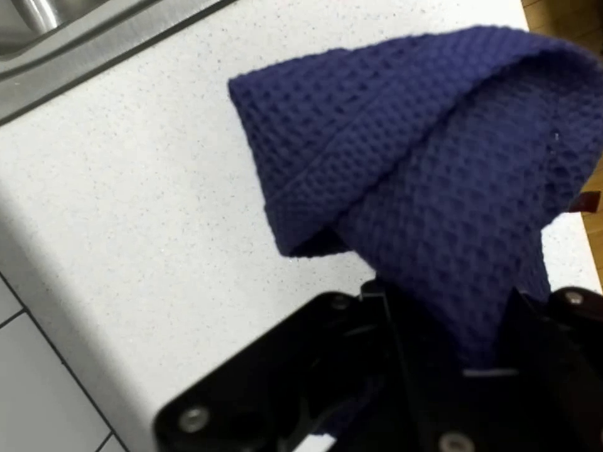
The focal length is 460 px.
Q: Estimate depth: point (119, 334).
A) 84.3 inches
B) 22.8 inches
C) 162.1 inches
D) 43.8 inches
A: B)
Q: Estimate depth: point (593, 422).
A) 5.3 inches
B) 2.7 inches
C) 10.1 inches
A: B)
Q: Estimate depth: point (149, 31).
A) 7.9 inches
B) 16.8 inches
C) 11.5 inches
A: B)
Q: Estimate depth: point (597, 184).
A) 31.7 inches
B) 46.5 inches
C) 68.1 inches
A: B)
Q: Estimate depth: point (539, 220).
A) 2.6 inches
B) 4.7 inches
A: B)
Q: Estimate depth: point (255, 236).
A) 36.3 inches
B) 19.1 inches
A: B)
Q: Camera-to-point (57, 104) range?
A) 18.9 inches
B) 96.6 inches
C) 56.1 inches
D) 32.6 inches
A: A)
